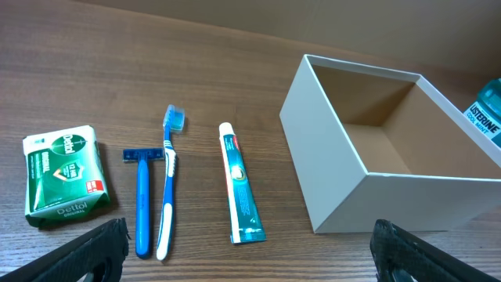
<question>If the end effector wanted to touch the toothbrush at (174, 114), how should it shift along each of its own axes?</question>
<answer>Shift 9.7 cm left, 3.9 cm down and 23.3 cm forward.</answer>
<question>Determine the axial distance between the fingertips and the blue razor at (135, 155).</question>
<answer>Around 16.4 cm to go.</answer>
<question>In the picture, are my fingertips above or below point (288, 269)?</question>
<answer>The fingertips appear above point (288, 269) in the picture.</answer>
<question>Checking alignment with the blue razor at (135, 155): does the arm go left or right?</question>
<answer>Left, that's it.</answer>
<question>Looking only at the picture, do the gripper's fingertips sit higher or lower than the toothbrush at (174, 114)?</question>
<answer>The gripper's fingertips are lower in the picture.</answer>
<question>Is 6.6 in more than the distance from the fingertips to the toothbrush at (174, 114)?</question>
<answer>No.</answer>
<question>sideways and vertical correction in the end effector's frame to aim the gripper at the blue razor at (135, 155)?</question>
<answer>To center the blue razor at (135, 155) on the tool axis, the gripper moves 12.3 cm left and 5.9 cm down.</answer>
